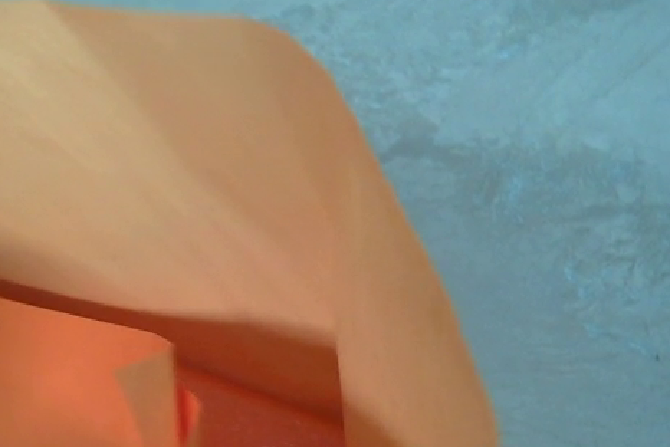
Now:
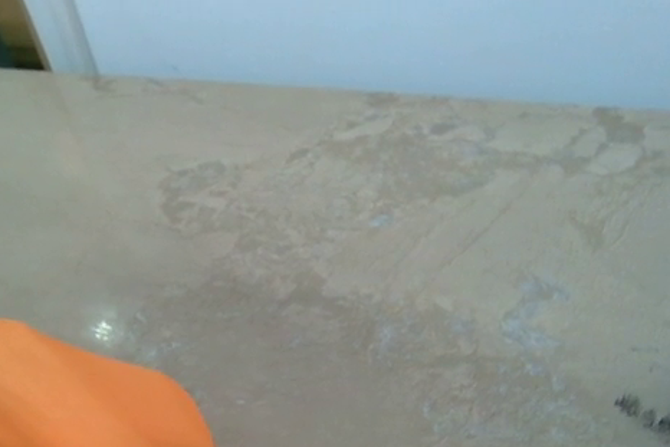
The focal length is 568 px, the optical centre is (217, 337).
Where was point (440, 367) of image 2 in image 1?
[589, 220]
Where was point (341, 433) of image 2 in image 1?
[456, 300]
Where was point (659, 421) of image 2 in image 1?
out of view
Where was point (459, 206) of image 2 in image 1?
[622, 21]
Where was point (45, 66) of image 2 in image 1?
out of view
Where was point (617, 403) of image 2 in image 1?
out of view
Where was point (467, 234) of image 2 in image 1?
[633, 56]
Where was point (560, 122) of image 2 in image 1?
out of view
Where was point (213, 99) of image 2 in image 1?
out of view
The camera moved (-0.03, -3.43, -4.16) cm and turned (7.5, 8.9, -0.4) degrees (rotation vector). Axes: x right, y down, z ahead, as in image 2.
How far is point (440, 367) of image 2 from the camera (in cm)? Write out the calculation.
Same point in image 1: (589, 220)
Lens distortion: small
With the camera's turn undone = (589, 220) rotated by (-7.5, -8.9, 0.4) degrees = (469, 304)
Shift in y = 304 - 367 = -63 px
Pixels from centre = 304 - 337 = -33 px
Depth = (focal length · move down - pixels from centre · move ahead) / shift = (568 · (-3.43) - (-33) · (-4.16)) / (-63) = (-1948.24 - 137.28) / (-63) = -2085.52 / (-63) = 33.1 cm
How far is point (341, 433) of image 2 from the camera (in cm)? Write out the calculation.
Same point in image 1: (456, 300)
Lens distortion: small
With the camera's turn undone = (456, 300) rotated by (-7.5, -8.9, 0.4) degrees = (358, 376)
Shift in y = 376 - 433 = -57 px
Pixels from centre = 376 - 337 = 39 px
Depth = (focal length · move down - pixels from centre · move ahead) / shift = (568 · (-3.43) - 39 · (-4.16)) / (-57) = (-1948.24 - (-162.24)) / (-57) = -1786 / (-57) = 31.3 cm
